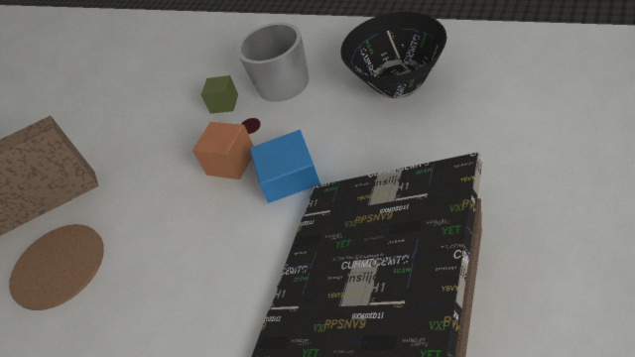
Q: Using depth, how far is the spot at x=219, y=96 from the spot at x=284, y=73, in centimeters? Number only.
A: 7.6
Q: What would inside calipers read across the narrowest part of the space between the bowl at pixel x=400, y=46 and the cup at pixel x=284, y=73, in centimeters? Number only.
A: 4.4
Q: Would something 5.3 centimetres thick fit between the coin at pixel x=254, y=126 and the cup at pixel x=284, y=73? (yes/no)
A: No.
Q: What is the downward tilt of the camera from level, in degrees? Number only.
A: 47
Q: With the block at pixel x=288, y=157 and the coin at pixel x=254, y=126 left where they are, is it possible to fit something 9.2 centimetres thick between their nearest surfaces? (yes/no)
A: No.
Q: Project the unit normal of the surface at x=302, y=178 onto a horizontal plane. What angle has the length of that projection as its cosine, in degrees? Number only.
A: 0
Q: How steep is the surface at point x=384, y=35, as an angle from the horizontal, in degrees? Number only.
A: 62
